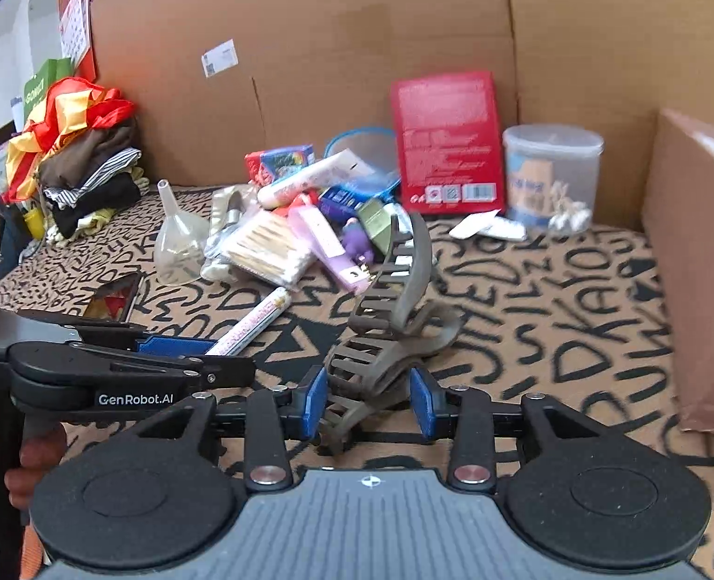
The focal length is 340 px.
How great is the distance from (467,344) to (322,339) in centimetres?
9.4

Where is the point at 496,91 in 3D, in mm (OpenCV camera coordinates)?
(139, -201, 289)

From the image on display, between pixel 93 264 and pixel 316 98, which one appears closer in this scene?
pixel 316 98

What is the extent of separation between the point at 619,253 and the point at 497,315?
140mm

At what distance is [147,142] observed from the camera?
0.606 m

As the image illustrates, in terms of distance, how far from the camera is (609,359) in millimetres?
164

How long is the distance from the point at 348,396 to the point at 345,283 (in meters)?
0.139

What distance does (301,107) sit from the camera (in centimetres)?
40.3

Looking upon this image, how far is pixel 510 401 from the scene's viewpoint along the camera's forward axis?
6.29 inches

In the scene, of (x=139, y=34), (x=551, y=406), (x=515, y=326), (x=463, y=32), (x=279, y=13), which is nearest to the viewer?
(x=551, y=406)

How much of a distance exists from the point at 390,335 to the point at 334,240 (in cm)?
15.6

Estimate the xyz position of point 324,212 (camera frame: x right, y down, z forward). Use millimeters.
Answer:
(-33, -79, 347)

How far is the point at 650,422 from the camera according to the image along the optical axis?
0.123 metres

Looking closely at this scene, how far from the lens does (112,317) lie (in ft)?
0.925

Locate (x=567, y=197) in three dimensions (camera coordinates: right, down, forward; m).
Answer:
(0.174, -0.077, 0.244)

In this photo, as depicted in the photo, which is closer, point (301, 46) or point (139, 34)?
point (301, 46)

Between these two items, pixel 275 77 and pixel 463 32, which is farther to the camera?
pixel 275 77

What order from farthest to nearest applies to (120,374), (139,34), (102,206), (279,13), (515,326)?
(102,206), (139,34), (279,13), (515,326), (120,374)

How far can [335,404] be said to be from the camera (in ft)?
0.436

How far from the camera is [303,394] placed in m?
0.101

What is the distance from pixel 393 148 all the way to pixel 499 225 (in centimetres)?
16.4

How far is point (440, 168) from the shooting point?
1.012ft

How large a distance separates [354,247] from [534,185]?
160 millimetres
